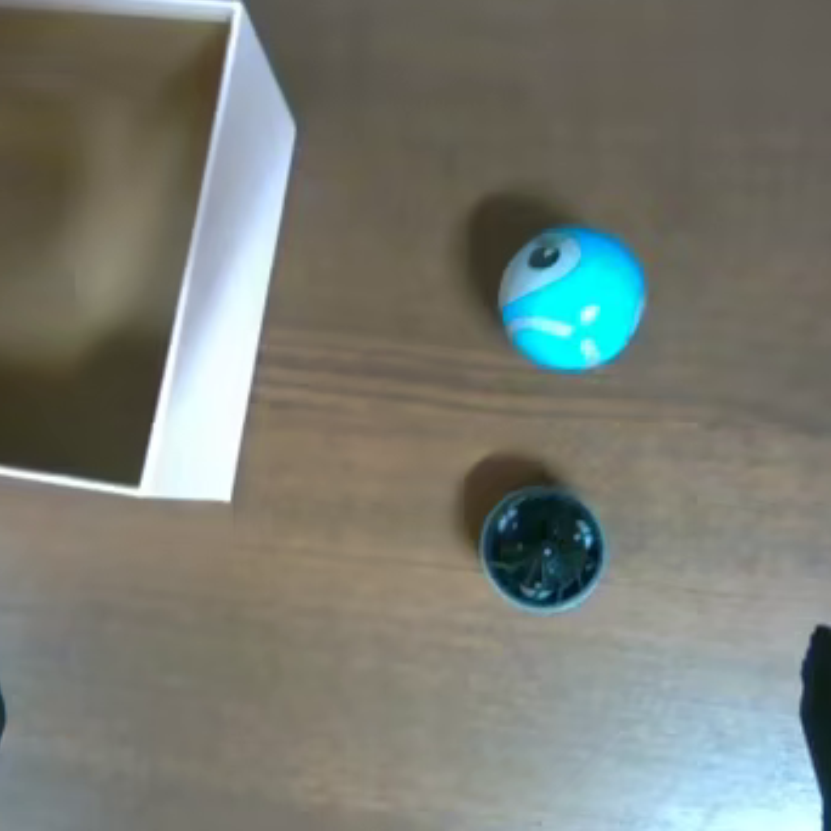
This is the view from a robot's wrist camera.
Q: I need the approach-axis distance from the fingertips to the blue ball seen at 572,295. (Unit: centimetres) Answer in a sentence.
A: The blue ball seen at 572,295 lies ahead of the gripper tips, along the gripper axis, by 22.7 centimetres.
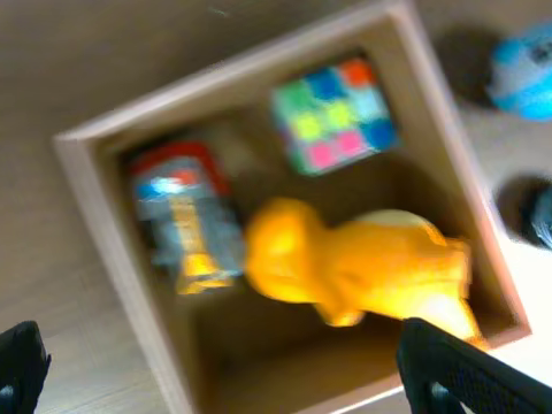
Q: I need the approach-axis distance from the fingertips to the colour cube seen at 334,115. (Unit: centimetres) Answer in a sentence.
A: The colour cube seen at 334,115 lies ahead of the gripper tips, along the gripper axis, by 15.9 centimetres.
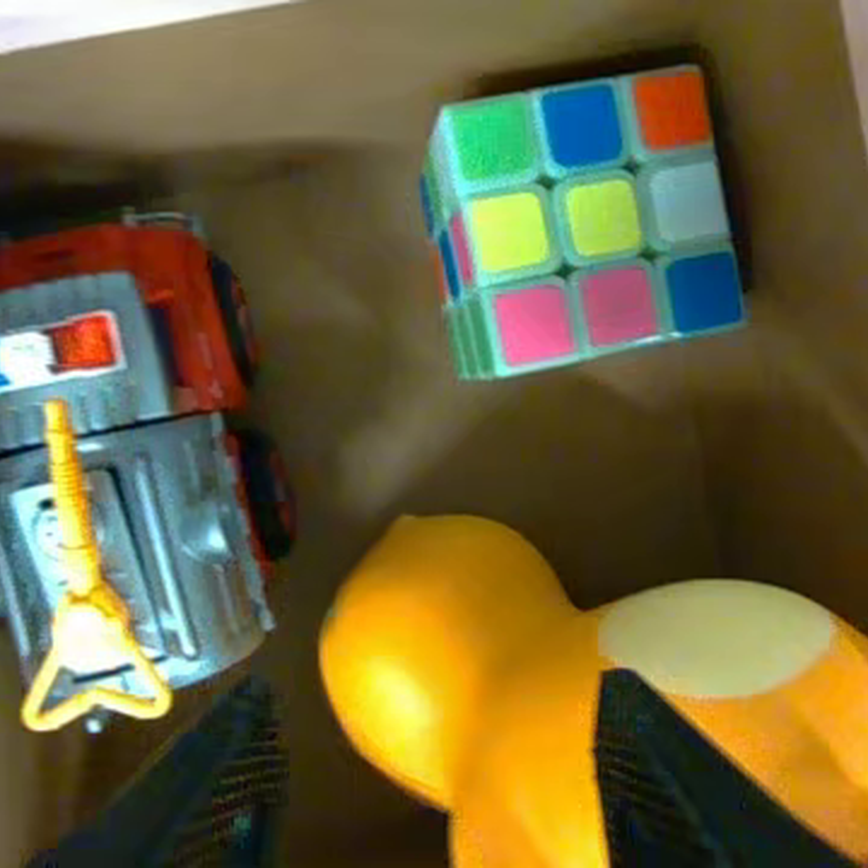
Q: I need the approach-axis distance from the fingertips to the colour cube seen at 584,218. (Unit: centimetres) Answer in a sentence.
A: The colour cube seen at 584,218 lies ahead of the gripper tips, along the gripper axis, by 9.5 centimetres.
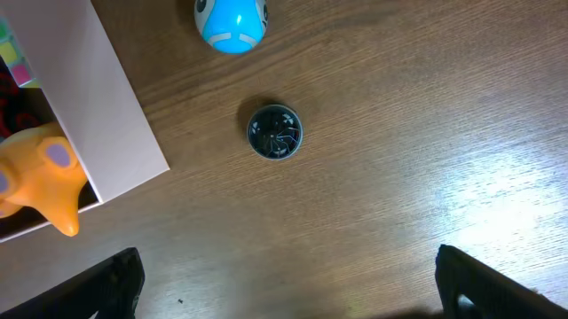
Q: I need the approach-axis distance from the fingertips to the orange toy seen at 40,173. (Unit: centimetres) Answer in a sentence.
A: The orange toy seen at 40,173 lies ahead of the gripper tips, along the gripper axis, by 12.9 centimetres.
